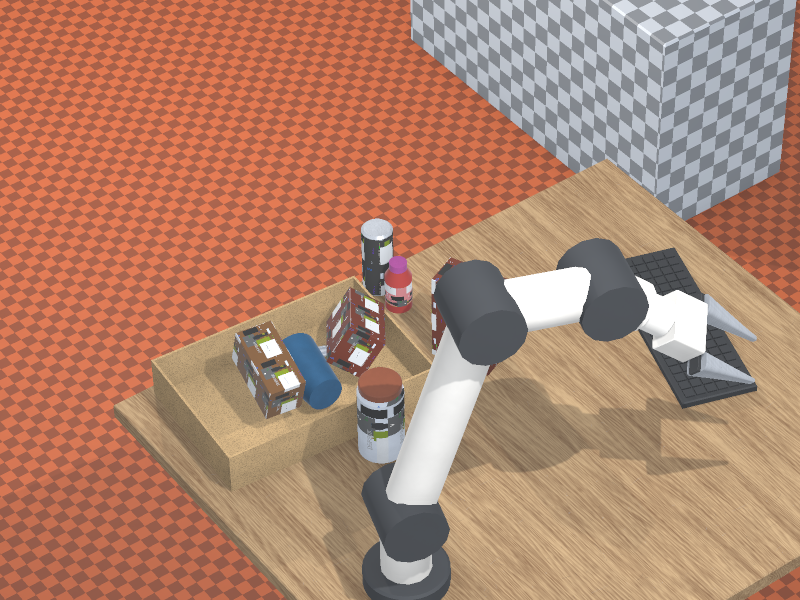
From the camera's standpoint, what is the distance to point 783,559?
4.363 metres

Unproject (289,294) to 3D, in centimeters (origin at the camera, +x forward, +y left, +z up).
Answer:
(578.4, 22.4, 1.1)

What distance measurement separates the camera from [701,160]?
19.170 ft

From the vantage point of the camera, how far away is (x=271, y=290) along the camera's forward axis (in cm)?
579.4

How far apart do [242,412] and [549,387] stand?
500 mm

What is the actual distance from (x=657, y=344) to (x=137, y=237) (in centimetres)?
199.1

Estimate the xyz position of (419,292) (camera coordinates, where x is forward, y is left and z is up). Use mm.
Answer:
(4819, -33, 13)

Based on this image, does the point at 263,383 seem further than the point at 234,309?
No

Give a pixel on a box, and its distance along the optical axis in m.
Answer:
(268, 369), 4.511 m

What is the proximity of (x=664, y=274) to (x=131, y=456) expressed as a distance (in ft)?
3.934

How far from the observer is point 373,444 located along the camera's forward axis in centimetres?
449.1

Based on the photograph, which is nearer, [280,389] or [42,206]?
[280,389]

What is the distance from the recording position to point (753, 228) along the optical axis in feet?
19.399

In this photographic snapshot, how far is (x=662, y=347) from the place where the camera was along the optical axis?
4.163 meters

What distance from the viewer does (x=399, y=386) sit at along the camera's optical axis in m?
4.438

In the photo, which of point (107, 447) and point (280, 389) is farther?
point (107, 447)

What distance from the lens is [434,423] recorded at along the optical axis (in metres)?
4.091

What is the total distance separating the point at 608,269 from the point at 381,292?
0.806 meters

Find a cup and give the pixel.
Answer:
(313,371)
